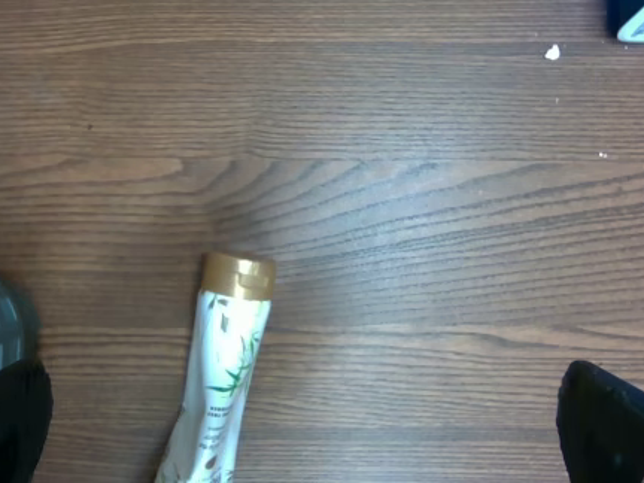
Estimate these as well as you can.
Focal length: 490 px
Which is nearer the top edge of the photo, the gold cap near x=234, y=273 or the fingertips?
The gold cap near x=234, y=273.
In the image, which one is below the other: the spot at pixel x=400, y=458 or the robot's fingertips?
The spot at pixel x=400, y=458.
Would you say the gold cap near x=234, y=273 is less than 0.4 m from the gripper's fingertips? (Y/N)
Y.
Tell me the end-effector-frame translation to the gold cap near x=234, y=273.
0.040 m left, 0.093 m down, 0.185 m forward.
